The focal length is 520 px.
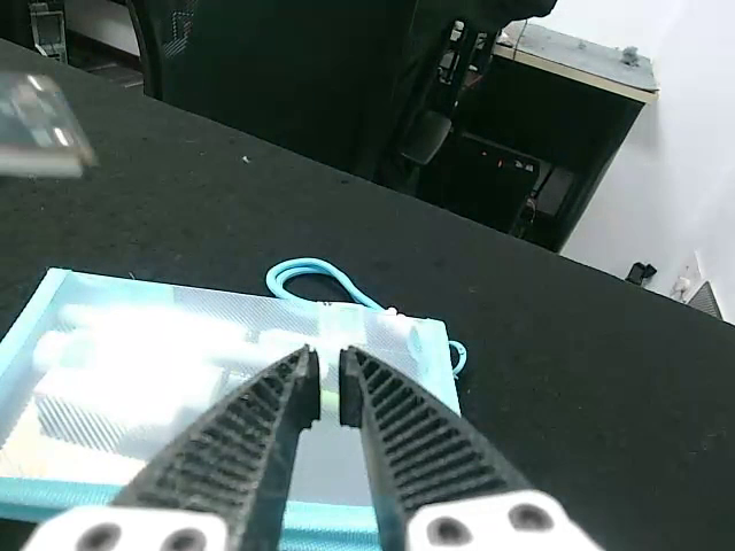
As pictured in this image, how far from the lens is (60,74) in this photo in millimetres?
501

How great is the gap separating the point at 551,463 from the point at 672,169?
142.1 cm

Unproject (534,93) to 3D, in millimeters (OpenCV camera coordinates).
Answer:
(422, -486, 1385)

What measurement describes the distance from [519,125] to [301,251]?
48.35 inches

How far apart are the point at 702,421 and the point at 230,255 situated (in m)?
0.320

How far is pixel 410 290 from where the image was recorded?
14.13 inches

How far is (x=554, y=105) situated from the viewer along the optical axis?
1.393 m

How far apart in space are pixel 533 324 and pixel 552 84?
1.196m

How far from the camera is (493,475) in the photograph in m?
0.089

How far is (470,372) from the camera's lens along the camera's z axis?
31.3 centimetres

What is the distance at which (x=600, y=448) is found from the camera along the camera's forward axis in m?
0.289

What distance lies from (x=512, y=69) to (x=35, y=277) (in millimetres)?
1319

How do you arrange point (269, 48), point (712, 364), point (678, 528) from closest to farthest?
point (678, 528) < point (712, 364) < point (269, 48)

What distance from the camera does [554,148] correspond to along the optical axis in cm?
146.0

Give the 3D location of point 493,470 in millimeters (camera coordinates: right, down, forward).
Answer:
(20, 34, 91)

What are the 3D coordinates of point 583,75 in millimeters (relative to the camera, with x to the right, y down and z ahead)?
(509, -492, 1274)

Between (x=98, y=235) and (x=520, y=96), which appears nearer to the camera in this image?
(x=98, y=235)

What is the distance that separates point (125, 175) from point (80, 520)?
366mm

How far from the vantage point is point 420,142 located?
2.889ft

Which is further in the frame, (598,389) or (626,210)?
(626,210)

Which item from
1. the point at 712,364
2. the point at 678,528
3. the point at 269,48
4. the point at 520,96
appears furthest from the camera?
the point at 520,96

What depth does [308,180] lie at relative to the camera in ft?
1.466
